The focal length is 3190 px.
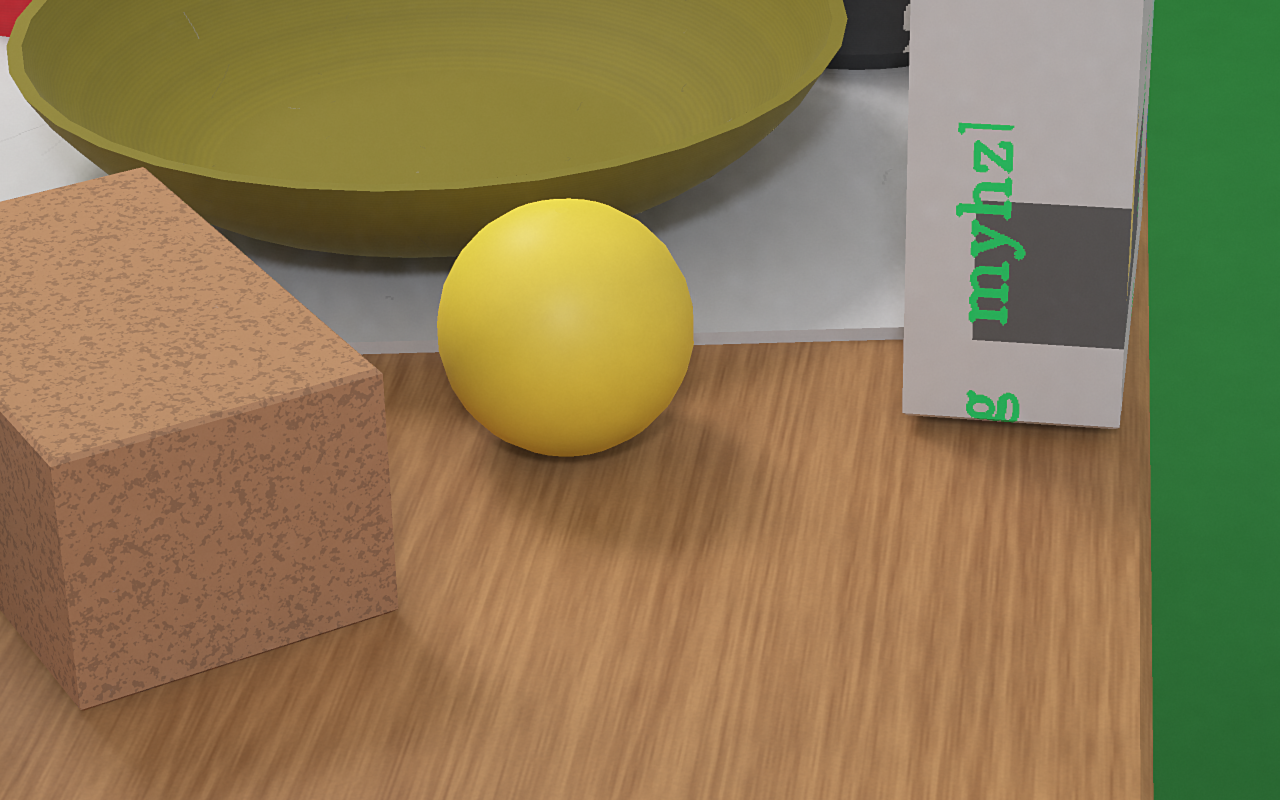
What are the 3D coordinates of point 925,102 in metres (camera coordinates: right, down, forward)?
(0.048, -0.050, 0.532)

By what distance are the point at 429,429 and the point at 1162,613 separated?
1420mm

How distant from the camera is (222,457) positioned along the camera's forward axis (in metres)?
0.482

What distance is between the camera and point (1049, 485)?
0.543m

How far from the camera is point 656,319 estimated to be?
535mm

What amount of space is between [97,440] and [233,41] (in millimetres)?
233

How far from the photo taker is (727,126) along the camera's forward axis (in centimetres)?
59.1

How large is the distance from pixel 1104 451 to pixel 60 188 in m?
0.187

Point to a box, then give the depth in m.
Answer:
(175, 447), 0.477 m

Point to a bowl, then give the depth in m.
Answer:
[416,104], 0.680 m

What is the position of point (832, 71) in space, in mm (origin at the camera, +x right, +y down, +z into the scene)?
(42, -72, 702)

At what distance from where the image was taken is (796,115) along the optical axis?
0.681 meters

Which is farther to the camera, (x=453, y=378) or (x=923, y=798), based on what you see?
(x=453, y=378)

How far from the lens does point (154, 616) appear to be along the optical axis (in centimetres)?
48.7

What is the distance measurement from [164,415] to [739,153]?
165 mm

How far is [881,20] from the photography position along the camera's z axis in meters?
0.691

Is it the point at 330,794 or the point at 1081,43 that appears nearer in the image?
the point at 330,794

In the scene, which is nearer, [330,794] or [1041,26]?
[330,794]

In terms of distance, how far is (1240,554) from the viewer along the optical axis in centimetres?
199.4
